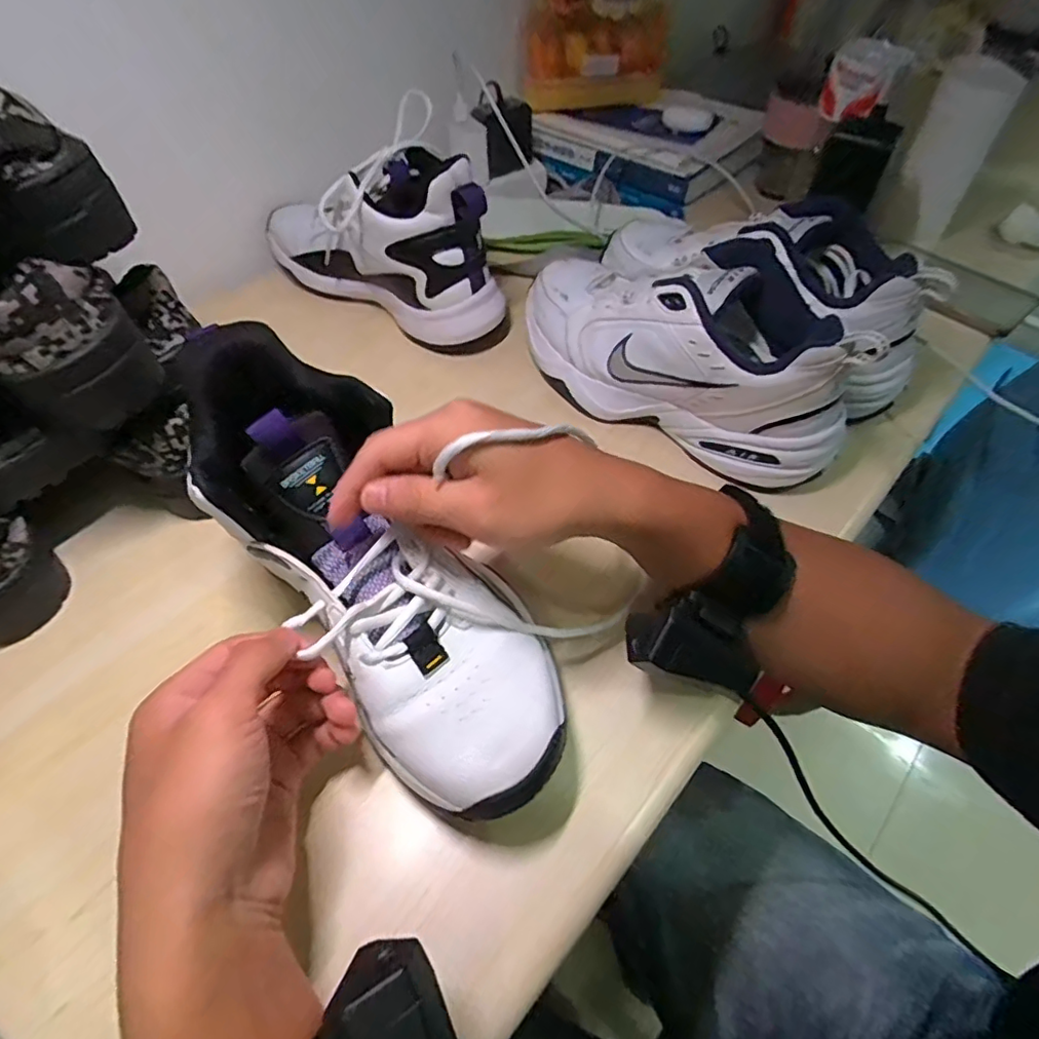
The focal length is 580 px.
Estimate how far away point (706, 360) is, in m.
0.386
